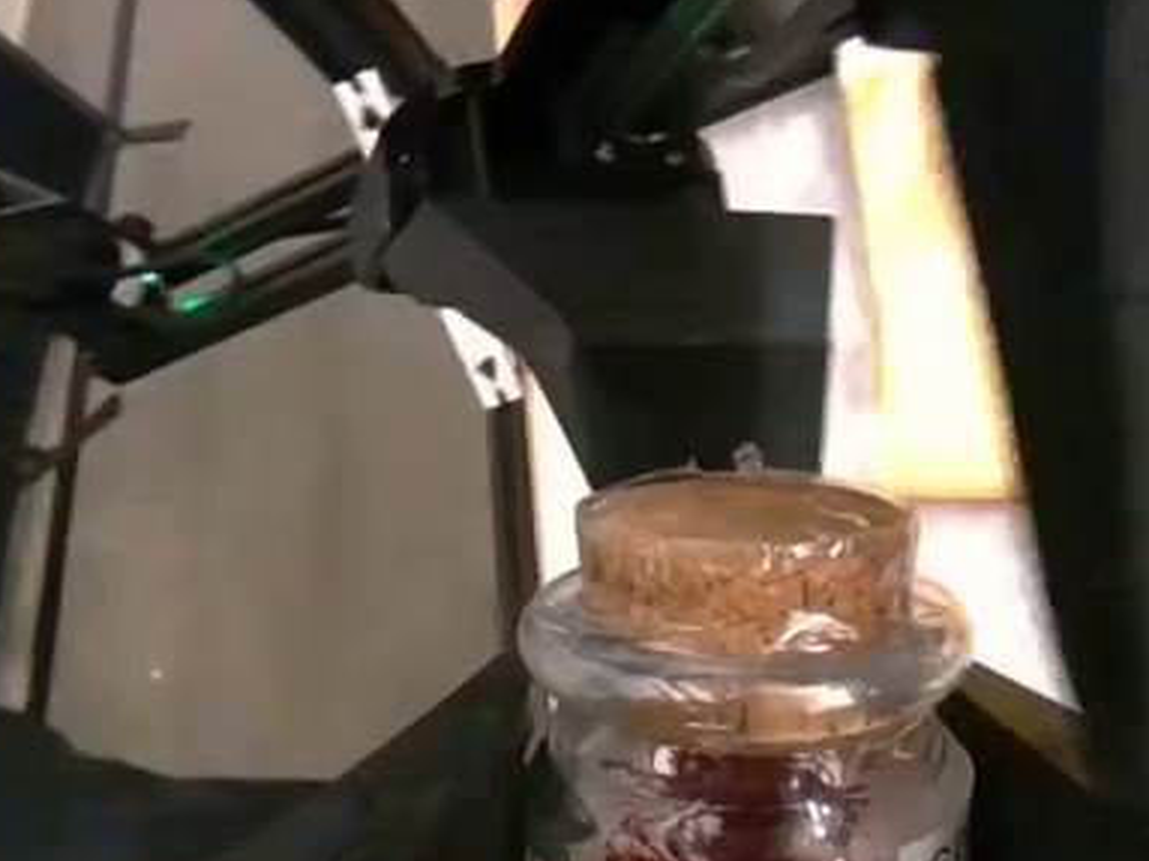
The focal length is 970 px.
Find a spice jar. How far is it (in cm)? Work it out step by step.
Position in the image: (745, 652)
Edge pixels: (535, 766), (970, 766)
Apparent size = 970 − 535 = 435 px
Actual size ≈ 3.6 cm
Depth = focal length × actual size / apparent size = 970 × 3.6 / 435 = 8.0 cm
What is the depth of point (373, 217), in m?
0.159
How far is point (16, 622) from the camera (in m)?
1.955
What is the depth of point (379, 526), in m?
1.605
